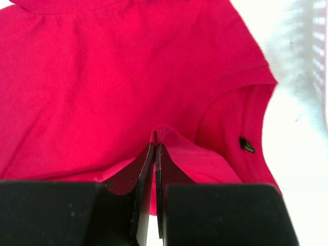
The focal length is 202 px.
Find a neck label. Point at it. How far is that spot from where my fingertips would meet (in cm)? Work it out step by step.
Where the fingertips would meet: pixel (155, 148), depth ≈ 14.9 cm
Neck label: pixel (247, 145), depth ≈ 23.0 cm
Forward = object depth − fingertip depth = 23.0 − 14.9 = 8.1 cm
Right of the fingertips ≈ 10.2 cm
Down from the fingertips ≈ 0.6 cm
Total distance = √(forward² + right² + down²) = √(8.1² + 10.2² + 0.6²) = 13.0 cm
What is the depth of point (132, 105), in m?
0.254
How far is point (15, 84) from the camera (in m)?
0.281
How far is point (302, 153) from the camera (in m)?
0.229
